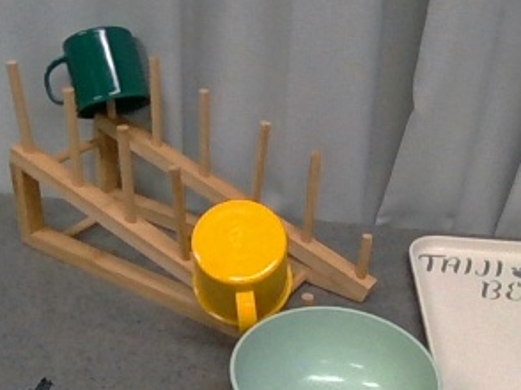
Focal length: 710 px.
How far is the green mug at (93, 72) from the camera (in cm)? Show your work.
Physical size ≈ 7.2 cm
Endpoints: (85, 31), (100, 109)
Apparent size = √((100 - 85)² + (109 - 31)²) = 79 px
Depth = focal length × physical size / apparent size = 710 × 7.2 / 79 = 64.7 cm
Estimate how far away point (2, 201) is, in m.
0.77
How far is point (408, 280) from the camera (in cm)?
67.0
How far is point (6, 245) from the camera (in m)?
0.69
